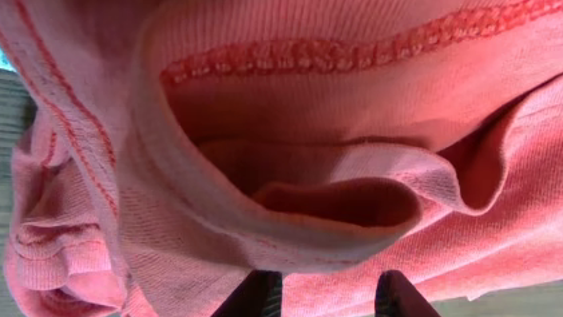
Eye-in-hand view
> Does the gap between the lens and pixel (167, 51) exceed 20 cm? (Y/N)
N.
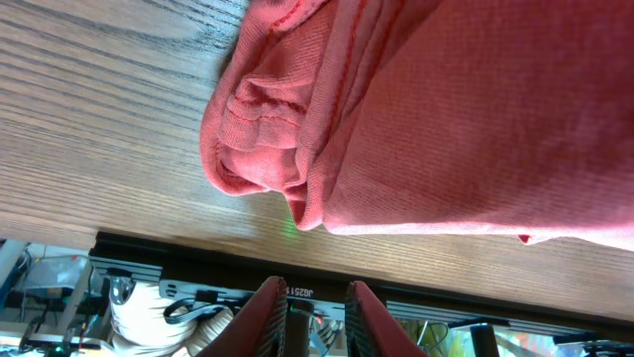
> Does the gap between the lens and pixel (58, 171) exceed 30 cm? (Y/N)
N.
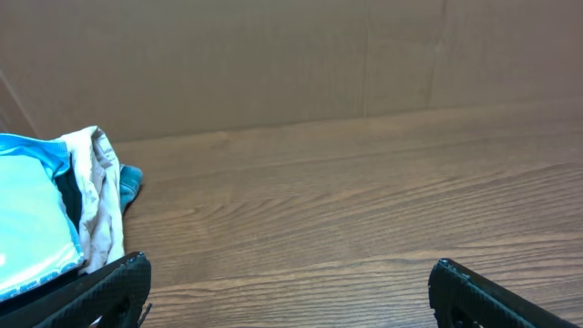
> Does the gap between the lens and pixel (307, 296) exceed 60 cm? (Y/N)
N.
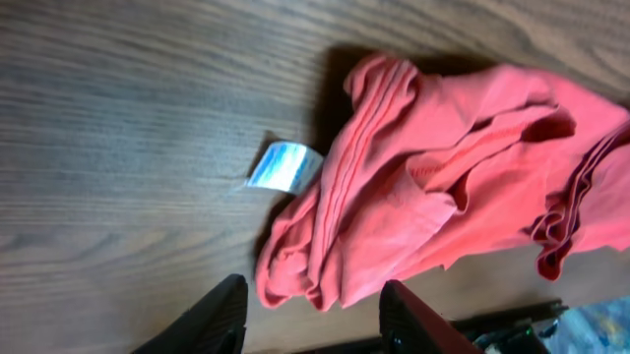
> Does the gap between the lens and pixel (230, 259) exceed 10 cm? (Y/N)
Y.
